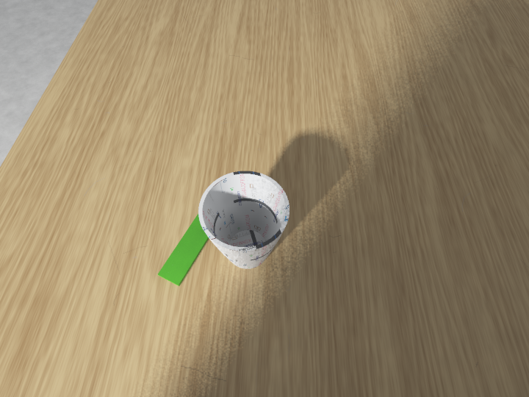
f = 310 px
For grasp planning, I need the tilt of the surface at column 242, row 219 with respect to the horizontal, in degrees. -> 80
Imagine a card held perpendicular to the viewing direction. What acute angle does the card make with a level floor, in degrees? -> 30
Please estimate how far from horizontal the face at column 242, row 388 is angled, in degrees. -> 0
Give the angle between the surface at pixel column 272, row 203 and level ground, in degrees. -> 81
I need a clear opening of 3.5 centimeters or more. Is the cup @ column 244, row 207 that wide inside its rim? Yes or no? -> yes
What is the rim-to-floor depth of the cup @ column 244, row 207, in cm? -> 7.8
